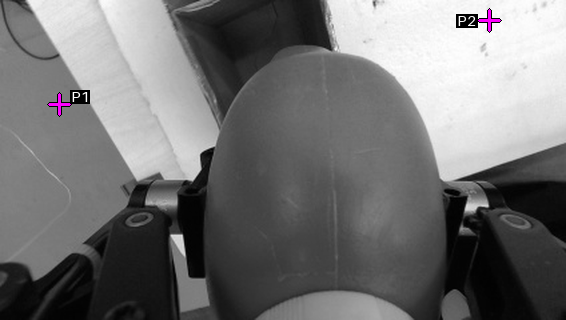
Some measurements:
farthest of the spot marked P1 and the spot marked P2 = the spot marked P1
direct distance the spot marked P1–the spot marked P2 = 137 cm
